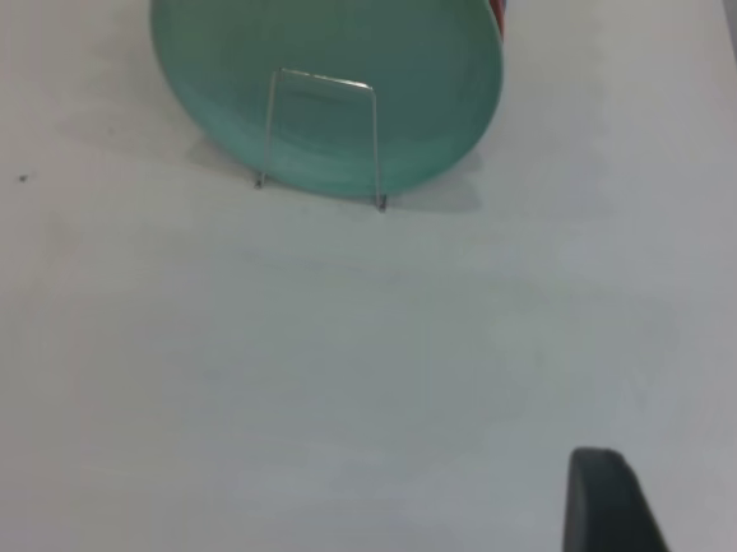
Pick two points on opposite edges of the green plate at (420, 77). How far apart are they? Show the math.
True size ≈ 20.1 cm
Edge pixels: (182, 105), (496, 105)
Apparent size = 496 − 182 = 314 px
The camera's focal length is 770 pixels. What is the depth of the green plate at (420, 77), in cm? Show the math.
Depth = focal length × true size ÷ apparent size = 770 × 20.1 ÷ 314 = 49.3 cm
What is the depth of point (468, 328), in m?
0.49
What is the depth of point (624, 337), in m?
0.50
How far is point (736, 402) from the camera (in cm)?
48.4
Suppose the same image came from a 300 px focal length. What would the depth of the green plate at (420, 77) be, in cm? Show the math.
Depth = focal length × true size ÷ apparent size = 300 × 20.1 ÷ 314 = 19.2 cm
